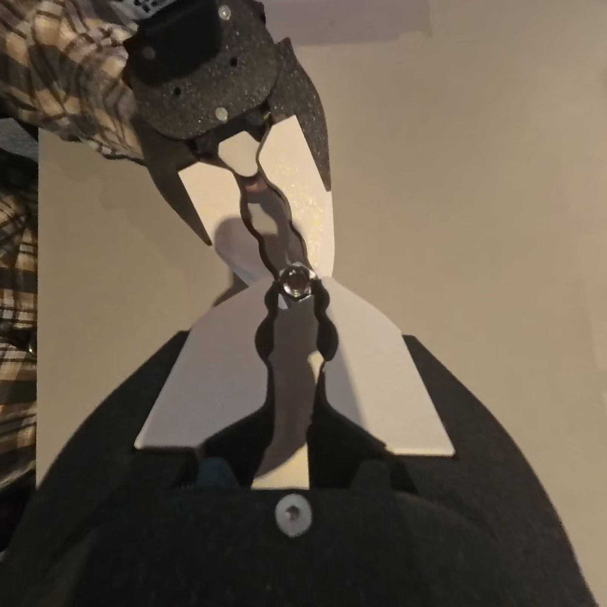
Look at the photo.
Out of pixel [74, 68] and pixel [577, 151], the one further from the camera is pixel [577, 151].
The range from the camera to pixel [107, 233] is two hundred seventy-two millimetres.
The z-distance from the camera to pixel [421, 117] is two hundred ninety-seven millimetres.
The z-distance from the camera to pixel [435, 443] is sixty-five millimetres.
